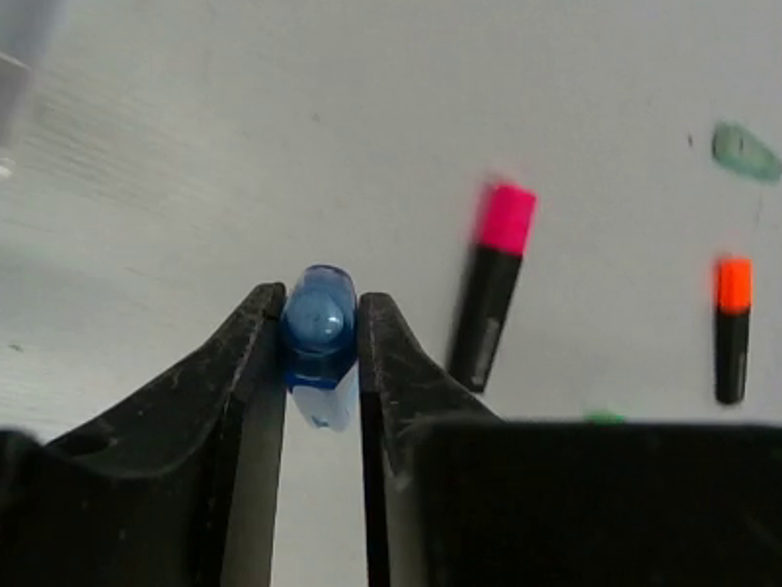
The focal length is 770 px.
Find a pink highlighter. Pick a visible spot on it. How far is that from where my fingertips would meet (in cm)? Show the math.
Where the fingertips would meet: pixel (324, 306), depth ≈ 14.9 cm
Pink highlighter: pixel (508, 211), depth ≈ 37.9 cm
Ahead = object depth - fingertip depth = 37.9 - 14.9 = 23.0 cm
Right of the fingertips ≈ 8.2 cm
Down from the fingertips ≈ -2.1 cm
Straight-line distance = √(ahead² + right² + down²) = √(23.0² + 8.2² + (-2.1)²) = 24.5 cm
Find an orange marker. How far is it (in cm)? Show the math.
Location: (732, 270)
Edges: (734, 258), (734, 402)
Apparent size = 402 - 258 = 144 px
Actual size ≈ 10.5 cm
Depth = focal length × actual size / apparent size = 770 × 10.5 / 144 = 56.1 cm
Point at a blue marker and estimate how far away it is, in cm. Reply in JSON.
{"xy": [316, 318], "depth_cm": 12.9}
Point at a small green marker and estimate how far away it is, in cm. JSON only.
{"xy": [742, 153], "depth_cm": 53.7}
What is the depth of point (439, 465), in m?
0.04
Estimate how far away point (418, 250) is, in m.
0.36
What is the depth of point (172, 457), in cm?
6.9
